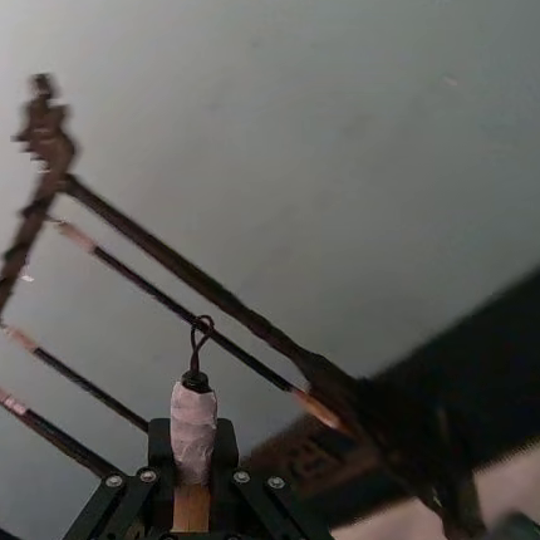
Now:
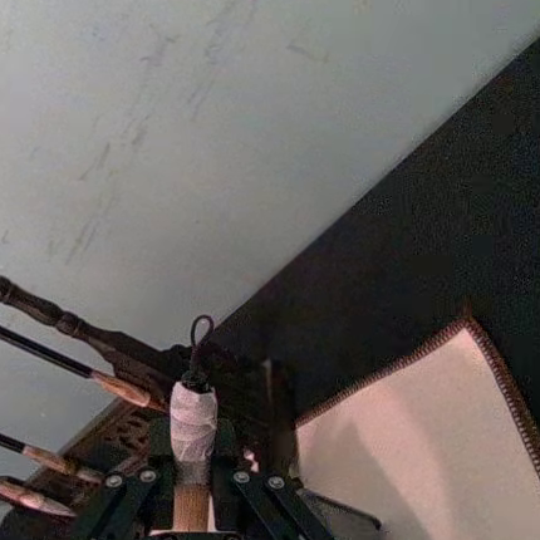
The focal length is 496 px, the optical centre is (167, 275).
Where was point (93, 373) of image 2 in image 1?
[292, 388]
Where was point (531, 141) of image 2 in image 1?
out of view
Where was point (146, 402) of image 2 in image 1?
[337, 424]
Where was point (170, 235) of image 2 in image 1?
[336, 288]
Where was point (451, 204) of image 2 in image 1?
out of view
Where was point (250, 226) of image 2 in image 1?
[417, 287]
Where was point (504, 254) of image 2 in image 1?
out of view
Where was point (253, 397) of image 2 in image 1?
[431, 438]
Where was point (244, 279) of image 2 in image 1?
[401, 338]
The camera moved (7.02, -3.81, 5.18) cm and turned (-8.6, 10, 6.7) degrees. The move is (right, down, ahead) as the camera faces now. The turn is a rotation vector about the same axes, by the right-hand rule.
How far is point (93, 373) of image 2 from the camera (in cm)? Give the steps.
In image 1: (292, 388)
Lens distortion: small
Without the rotation = (292, 388) rotated by (8.6, -10, -6.7) degrees = (209, 300)
Disparity in x = 209 - 93 = 116 px
Pixels from centre = 209 - 167 = 42 px
Depth = (focal length * move right - pixels from centre * move ahead) / disparity = (496 * 7.02 - 42 * 5.18) / 116 = (3481.92 - 217.56) / 116 = 3264.36 / 116 = 28.1 cm
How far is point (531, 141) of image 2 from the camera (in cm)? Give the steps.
In image 1: out of view, so can't triangulate
Depth ~ 25.8 cm
